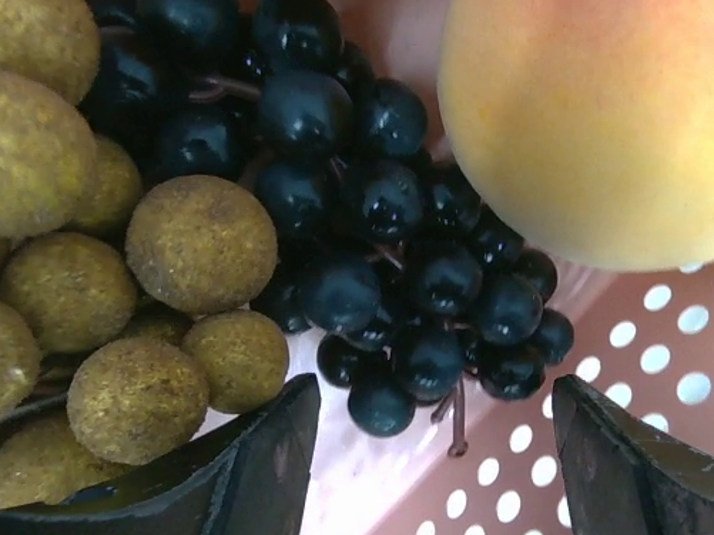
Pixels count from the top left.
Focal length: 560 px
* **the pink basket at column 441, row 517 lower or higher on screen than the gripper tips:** lower
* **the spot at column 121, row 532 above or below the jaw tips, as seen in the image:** below
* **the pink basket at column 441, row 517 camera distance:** 18 centimeters
